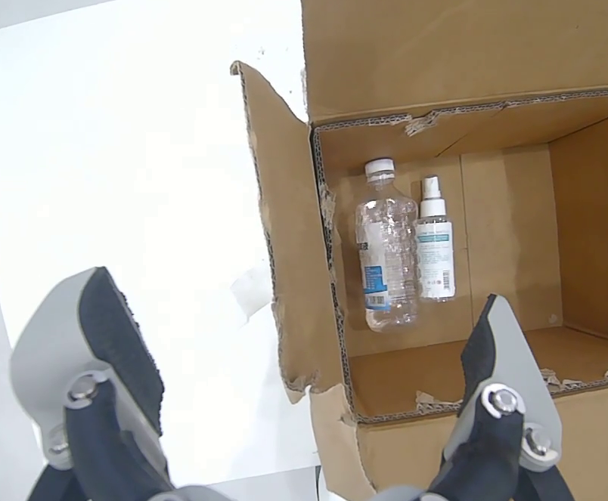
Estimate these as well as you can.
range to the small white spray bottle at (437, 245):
39.2 cm
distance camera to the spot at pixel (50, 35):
42.5 cm
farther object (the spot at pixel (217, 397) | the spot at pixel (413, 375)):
the spot at pixel (217, 397)
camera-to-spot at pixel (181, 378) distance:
42.7 cm
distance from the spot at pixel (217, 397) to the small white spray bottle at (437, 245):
31.3 cm
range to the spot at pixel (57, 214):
42.4 cm
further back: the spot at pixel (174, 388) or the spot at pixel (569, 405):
the spot at pixel (174, 388)
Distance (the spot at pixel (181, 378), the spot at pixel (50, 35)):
43.6 cm
